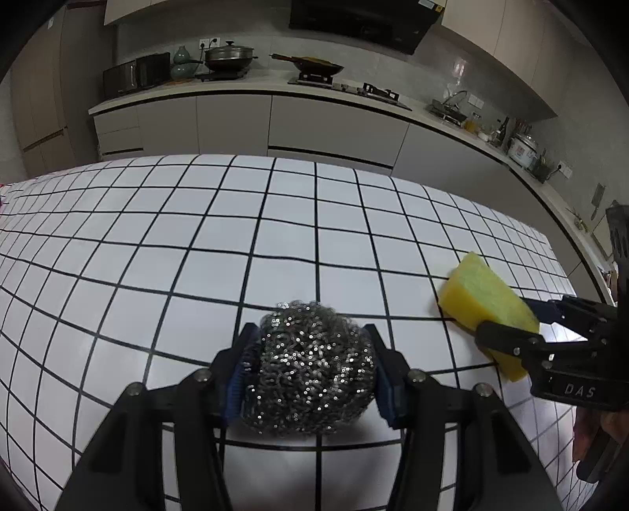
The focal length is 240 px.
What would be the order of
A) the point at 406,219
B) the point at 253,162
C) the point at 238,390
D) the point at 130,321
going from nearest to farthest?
the point at 238,390 → the point at 130,321 → the point at 406,219 → the point at 253,162

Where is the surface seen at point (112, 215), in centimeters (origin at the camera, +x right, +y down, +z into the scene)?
(-18.8, -5.1, 17.0)

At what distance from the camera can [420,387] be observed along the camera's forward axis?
0.230ft

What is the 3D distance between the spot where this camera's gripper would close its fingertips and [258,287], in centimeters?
4.5

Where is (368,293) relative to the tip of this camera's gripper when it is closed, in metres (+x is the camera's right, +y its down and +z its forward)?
(0.042, -0.018, 0.032)

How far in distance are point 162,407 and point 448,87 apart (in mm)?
2239

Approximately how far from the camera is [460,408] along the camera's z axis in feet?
0.200

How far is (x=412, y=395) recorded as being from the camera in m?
0.070

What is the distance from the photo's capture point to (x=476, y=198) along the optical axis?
1465 millimetres

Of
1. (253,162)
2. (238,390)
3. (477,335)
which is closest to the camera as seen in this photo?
(238,390)

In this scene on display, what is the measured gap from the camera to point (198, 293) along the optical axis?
14.1 centimetres

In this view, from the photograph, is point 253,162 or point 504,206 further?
point 504,206

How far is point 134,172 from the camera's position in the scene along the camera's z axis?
8.60 inches

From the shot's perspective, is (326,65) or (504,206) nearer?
(326,65)

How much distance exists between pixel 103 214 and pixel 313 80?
4.831 ft

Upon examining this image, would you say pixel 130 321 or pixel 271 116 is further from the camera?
pixel 271 116

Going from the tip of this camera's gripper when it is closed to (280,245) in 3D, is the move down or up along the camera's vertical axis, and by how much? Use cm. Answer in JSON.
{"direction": "up", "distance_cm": 5.2}

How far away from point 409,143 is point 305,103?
65.6 centimetres

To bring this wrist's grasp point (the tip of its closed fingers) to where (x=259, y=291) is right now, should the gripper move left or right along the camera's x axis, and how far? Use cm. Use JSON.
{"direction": "left", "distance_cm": 3.0}

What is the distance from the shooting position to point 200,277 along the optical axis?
14.8 cm

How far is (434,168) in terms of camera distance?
1.331 m

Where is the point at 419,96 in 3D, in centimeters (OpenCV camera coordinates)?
(87.4, -135.9, 137.4)

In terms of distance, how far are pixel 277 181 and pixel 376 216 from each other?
0.105 m

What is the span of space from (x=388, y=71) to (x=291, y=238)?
188.9cm

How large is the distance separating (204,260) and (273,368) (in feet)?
0.344

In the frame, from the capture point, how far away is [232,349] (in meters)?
0.092

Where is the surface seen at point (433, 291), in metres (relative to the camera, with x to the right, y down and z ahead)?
(0.099, 0.018, 0.172)
